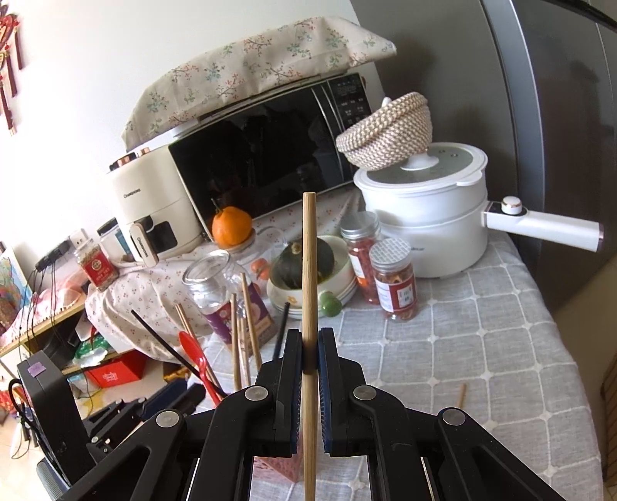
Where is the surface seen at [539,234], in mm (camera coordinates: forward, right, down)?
(323, 351, -38)

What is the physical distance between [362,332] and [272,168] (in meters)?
0.40

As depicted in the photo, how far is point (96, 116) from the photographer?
68.7cm

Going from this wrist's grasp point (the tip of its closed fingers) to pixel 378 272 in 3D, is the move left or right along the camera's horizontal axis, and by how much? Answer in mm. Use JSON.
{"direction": "right", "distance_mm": 94}

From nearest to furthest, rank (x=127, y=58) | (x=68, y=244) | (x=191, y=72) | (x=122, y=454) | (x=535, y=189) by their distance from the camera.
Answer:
(x=122, y=454) < (x=535, y=189) < (x=191, y=72) < (x=127, y=58) < (x=68, y=244)

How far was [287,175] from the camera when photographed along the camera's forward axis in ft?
2.04

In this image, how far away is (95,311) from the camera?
0.66 m

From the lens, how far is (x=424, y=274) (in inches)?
17.90

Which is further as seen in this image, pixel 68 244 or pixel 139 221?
pixel 68 244

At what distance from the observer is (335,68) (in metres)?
0.49

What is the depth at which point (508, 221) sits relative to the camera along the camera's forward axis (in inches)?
14.11

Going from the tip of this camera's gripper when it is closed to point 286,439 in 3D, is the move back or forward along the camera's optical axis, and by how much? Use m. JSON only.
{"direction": "back", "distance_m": 0.064}

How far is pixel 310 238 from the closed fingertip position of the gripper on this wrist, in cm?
4.7

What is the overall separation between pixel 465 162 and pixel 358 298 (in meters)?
0.30

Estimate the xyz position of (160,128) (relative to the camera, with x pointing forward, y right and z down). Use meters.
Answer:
(0.466, -0.298, -0.263)

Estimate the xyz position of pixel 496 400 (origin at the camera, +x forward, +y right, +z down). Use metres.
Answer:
(0.250, 0.224, 0.168)

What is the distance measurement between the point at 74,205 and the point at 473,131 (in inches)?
51.55

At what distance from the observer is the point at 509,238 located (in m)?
0.48

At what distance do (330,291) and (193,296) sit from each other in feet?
0.71

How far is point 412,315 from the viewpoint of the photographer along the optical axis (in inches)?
16.36

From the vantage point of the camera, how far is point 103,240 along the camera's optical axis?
708 mm

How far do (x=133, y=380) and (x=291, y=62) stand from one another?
1.19 m

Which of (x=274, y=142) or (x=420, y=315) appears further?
(x=274, y=142)

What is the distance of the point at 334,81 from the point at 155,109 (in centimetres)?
38.5

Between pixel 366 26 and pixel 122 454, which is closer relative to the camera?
pixel 122 454

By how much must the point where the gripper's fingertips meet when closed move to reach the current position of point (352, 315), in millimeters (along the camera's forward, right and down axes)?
(333, 71, 58)

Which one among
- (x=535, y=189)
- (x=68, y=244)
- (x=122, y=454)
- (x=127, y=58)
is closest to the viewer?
(x=122, y=454)
